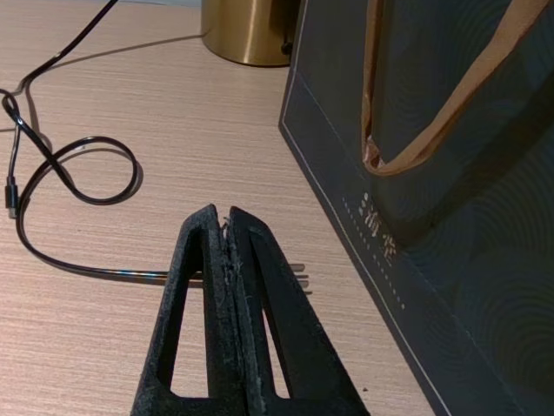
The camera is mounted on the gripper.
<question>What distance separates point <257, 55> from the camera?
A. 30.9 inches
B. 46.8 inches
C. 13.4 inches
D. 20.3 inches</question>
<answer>D.</answer>
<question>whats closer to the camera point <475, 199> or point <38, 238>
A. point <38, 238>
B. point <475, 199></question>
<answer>B.</answer>
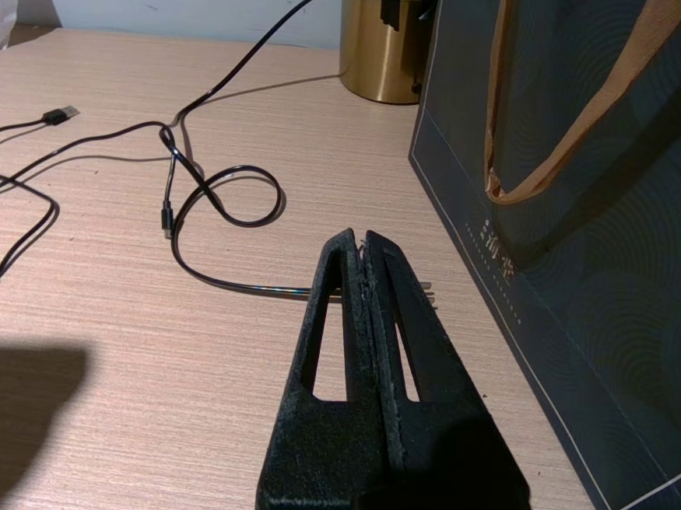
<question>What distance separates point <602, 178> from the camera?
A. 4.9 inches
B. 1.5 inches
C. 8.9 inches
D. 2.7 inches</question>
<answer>C.</answer>
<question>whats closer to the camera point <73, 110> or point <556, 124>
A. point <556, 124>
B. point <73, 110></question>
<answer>A.</answer>
